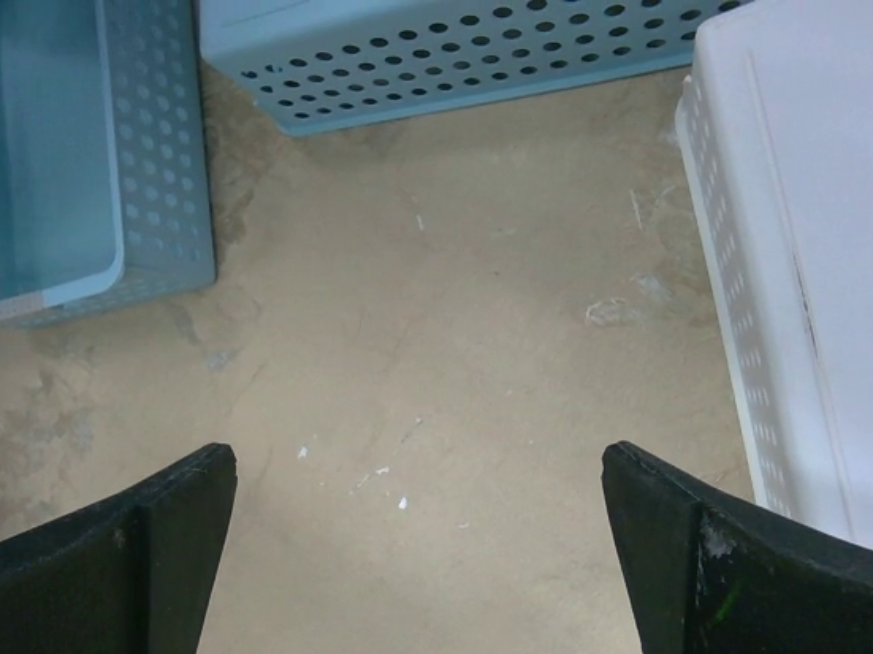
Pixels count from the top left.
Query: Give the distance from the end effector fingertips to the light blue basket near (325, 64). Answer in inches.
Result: 9.4
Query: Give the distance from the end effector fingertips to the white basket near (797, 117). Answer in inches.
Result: 6.7
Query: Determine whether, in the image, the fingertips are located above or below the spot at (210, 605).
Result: above
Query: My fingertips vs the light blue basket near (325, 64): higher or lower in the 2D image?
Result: lower
